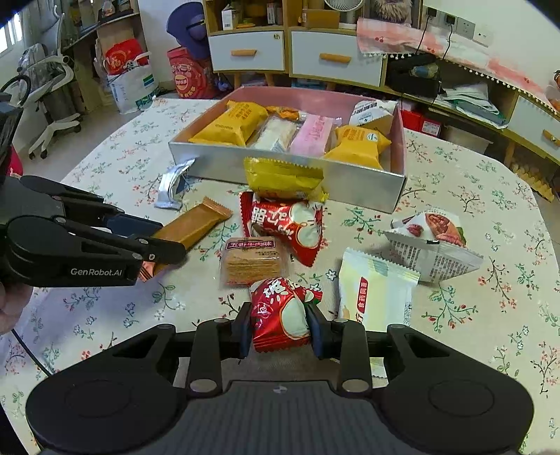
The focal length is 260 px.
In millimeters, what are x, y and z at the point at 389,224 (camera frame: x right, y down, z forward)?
(100, -22, 228)

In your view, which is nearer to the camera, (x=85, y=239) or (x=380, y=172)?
(x=85, y=239)

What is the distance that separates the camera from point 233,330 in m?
0.096

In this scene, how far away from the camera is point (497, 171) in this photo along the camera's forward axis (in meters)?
0.290

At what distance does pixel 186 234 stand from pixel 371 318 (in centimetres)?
15.7

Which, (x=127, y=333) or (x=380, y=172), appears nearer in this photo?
(x=127, y=333)

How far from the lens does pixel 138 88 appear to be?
1.213 m

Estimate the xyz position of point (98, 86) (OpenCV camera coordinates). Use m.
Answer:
(-1.360, -1.196, 1.295)

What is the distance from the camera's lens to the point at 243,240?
0.192m

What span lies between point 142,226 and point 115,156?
261 mm

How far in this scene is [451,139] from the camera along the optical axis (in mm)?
837

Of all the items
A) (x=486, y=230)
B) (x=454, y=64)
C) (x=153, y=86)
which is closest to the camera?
(x=486, y=230)

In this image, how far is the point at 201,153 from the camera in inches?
9.96

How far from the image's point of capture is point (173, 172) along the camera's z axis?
0.254 m

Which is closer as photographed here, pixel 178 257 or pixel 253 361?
pixel 253 361

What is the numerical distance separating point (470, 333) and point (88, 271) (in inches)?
10.20

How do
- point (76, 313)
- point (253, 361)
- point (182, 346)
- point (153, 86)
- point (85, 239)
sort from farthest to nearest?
point (153, 86) > point (76, 313) > point (253, 361) > point (85, 239) > point (182, 346)

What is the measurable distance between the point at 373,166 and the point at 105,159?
0.412 m

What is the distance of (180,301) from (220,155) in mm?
147

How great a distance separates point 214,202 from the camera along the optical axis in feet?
0.799

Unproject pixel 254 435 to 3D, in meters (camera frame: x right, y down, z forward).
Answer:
(-0.005, 0.037, 0.041)

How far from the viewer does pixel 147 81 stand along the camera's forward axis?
4.042ft

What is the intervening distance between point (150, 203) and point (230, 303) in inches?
6.56
